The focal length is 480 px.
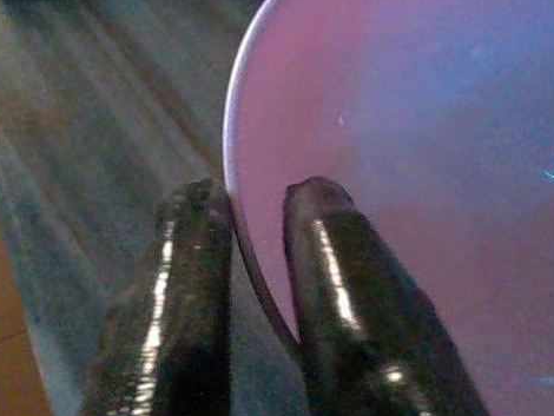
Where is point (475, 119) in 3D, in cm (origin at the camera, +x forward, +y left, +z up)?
(15.4, -6.3, 2.8)

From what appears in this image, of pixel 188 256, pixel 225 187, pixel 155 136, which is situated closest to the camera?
pixel 188 256

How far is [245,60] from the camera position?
0.10 m

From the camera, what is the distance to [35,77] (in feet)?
0.60

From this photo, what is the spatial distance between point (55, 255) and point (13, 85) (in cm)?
8.0

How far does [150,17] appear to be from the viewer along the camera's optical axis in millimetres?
207

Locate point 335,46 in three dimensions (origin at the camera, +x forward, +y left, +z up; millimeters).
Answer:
(132, -16, 45)

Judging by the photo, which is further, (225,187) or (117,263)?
(117,263)

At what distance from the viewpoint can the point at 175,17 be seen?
20.9 centimetres

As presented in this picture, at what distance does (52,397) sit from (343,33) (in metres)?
0.13

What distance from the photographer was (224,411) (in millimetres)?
65

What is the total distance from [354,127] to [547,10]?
6.5 centimetres

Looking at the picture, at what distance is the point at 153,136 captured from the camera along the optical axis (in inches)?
6.82

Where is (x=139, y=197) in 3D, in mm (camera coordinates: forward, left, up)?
(159, 47, 4)

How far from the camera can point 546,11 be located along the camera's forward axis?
0.14m

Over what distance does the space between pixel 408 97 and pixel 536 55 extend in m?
0.04

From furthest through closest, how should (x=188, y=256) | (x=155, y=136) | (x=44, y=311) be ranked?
(x=155, y=136), (x=44, y=311), (x=188, y=256)

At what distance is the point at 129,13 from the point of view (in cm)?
20.7

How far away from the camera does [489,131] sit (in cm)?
15.4

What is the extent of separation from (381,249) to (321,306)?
13 mm

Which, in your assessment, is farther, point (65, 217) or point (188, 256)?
point (65, 217)

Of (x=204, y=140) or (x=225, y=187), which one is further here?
(x=204, y=140)
